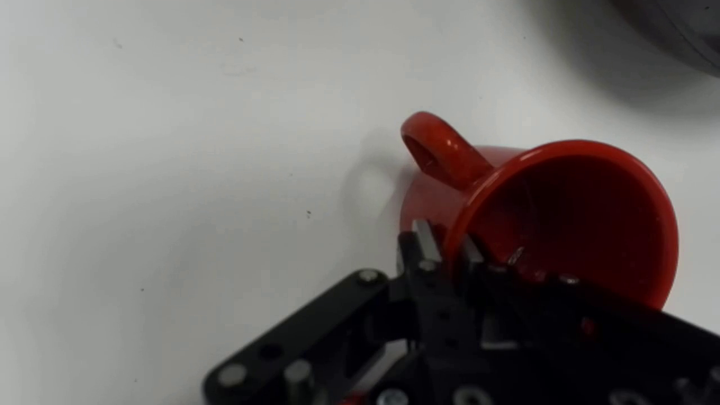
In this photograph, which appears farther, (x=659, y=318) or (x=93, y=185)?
(x=93, y=185)

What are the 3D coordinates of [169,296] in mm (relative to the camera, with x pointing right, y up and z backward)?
(-95, -46, -206)

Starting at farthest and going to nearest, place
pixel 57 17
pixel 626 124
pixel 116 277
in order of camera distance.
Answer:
pixel 626 124 → pixel 116 277 → pixel 57 17

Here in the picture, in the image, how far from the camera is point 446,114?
0.725 feet

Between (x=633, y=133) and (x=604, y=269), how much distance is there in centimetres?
10.5

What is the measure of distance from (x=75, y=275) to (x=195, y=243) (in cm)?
5.6

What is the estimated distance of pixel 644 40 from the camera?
9.37 inches

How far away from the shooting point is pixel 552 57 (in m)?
0.228

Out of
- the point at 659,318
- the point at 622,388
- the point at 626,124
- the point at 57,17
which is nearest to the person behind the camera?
the point at 622,388

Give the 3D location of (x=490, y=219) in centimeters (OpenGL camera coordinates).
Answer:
(7.0, -0.9, -22.5)

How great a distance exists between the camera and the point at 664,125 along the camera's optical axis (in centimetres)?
25.2

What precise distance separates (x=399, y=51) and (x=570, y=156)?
102mm

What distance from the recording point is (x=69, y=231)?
0.627ft

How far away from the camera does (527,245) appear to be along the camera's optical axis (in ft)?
0.747

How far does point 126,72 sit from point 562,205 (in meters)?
0.214

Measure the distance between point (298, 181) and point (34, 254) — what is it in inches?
4.91

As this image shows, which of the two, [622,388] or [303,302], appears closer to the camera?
[622,388]

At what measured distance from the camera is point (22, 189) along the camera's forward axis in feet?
0.604

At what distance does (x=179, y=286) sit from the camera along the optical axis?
0.675 ft

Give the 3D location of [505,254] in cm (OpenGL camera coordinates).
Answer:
(8.1, -2.8, -23.0)

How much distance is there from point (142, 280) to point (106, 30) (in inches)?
4.54

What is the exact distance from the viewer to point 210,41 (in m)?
0.190

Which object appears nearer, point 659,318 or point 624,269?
point 659,318
